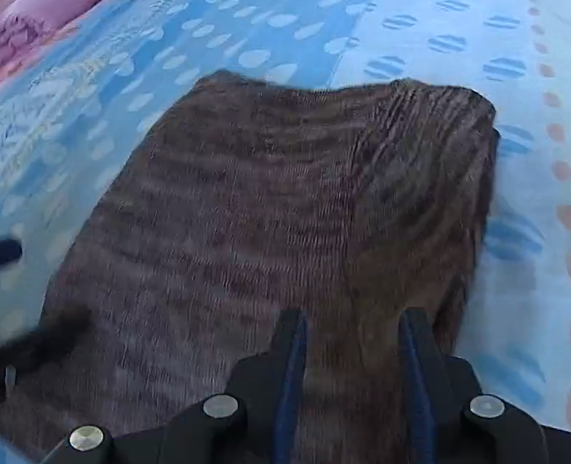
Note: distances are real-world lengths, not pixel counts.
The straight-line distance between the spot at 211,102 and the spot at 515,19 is 0.260 metres.
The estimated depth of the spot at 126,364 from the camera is 0.178 metres.
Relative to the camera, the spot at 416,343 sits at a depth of 0.098 metres.
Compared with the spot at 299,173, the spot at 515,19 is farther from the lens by 0.091 metres.
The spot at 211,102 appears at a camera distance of 0.269 metres.
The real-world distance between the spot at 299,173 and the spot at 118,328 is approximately 0.114 metres.
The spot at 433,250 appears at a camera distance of 0.171 metres.
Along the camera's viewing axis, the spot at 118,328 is 0.190 metres out.
